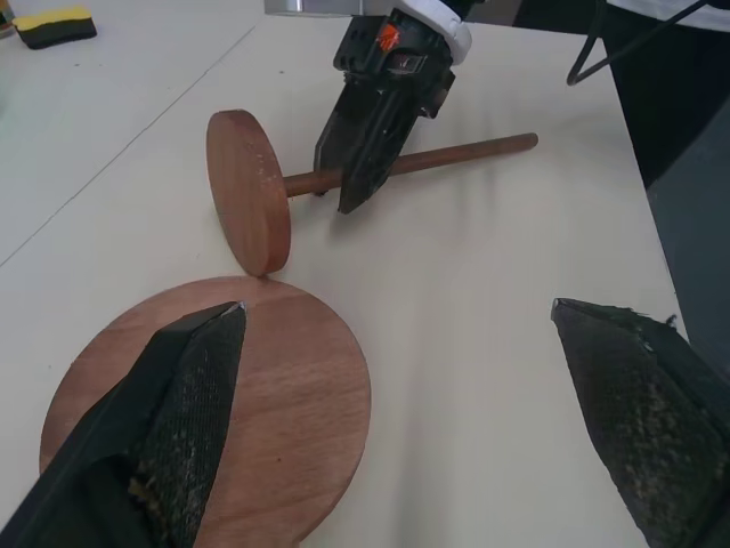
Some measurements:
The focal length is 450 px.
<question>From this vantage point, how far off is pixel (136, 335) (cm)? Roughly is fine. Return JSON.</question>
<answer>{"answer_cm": 22}</answer>
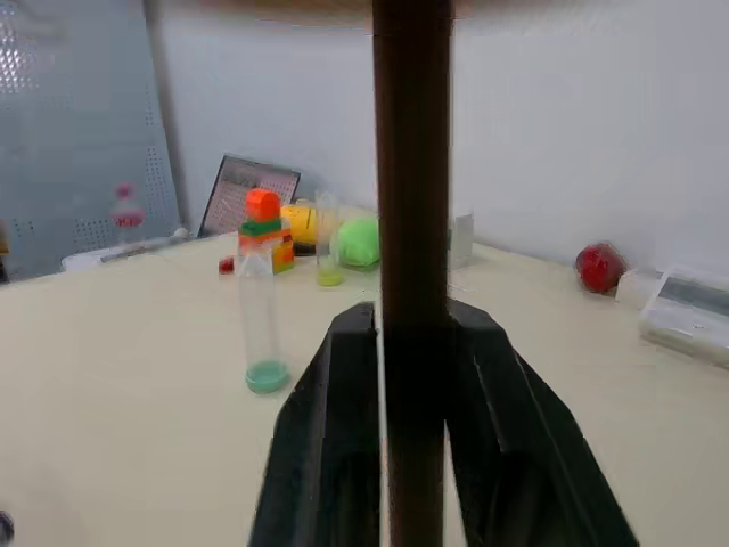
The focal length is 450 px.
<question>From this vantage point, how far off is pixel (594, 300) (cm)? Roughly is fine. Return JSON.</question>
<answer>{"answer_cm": 53}</answer>
